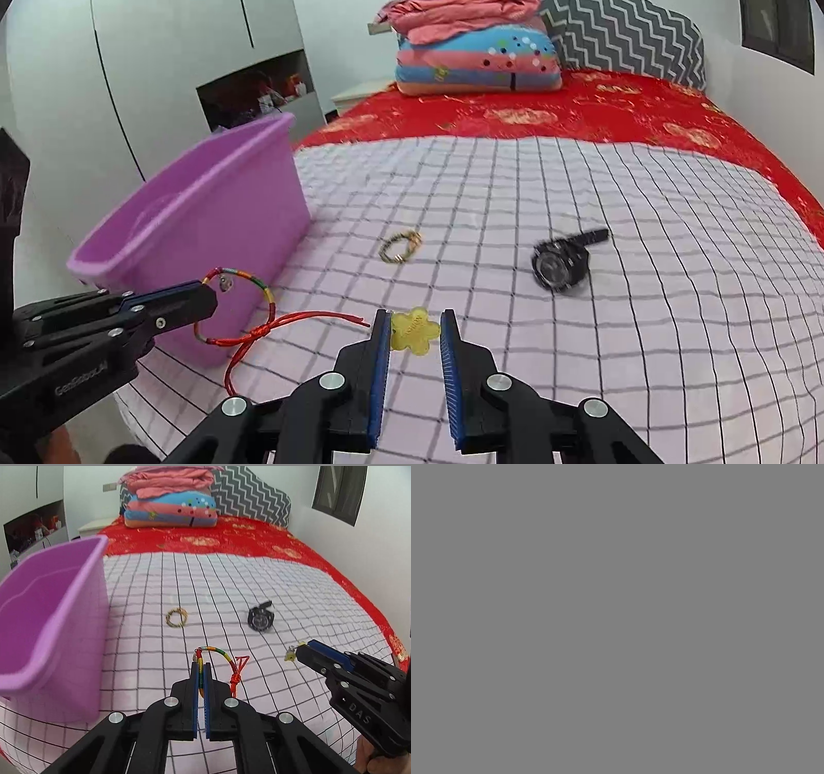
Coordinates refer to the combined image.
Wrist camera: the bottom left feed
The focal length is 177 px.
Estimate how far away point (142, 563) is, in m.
0.606
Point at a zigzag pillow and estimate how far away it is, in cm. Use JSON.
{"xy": [252, 497], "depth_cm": 143.2}
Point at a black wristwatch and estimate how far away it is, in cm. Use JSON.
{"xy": [261, 619], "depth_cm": 40.7}
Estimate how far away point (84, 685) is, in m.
0.190
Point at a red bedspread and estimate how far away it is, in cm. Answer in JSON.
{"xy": [229, 538], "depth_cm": 101.0}
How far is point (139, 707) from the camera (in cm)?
24.9
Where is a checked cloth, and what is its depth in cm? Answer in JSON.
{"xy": [301, 592], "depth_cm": 59.3}
